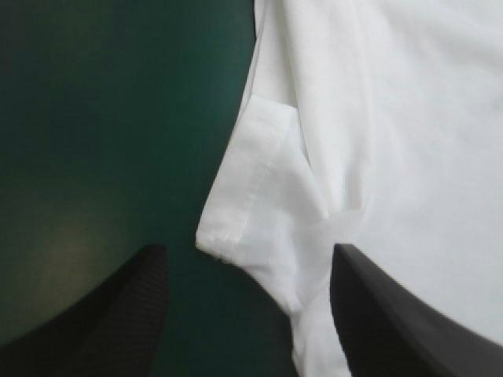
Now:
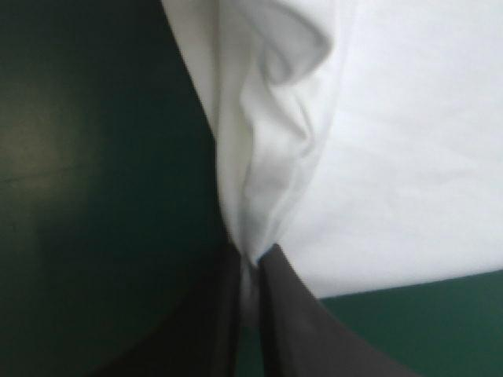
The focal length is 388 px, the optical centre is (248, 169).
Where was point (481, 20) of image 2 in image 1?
[460, 315]
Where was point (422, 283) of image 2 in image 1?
out of view
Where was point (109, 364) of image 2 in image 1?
on the gripper
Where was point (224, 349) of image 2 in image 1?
on the gripper
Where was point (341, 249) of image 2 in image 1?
out of view
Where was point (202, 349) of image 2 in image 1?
on the gripper
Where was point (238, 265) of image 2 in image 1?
on the gripper
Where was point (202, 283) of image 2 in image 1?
on the gripper
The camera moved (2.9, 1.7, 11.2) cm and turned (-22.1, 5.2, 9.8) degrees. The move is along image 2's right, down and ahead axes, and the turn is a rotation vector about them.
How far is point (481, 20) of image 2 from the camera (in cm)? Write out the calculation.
Match in image 1: (460, 315)
Lens distortion: small
Corrected for the turn = (460, 315) rotated by (22.1, -5.2, -9.8) degrees = (415, 126)
Shift in y = 126 - 20 = 106 px
Pixels from centre = 126 - 169 = -43 px
Depth = (focal length * move down - pixels from centre * move ahead) / shift = (388 * 1.7 - (-43) * 11.2) / 106 = (659.6 - (-481.6)) / 106 = 1141.2 / 106 = 10.8 cm
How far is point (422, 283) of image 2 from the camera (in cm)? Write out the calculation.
Match in image 1: out of view, so can't triangulate
Depth by eye ~ 12.7 cm
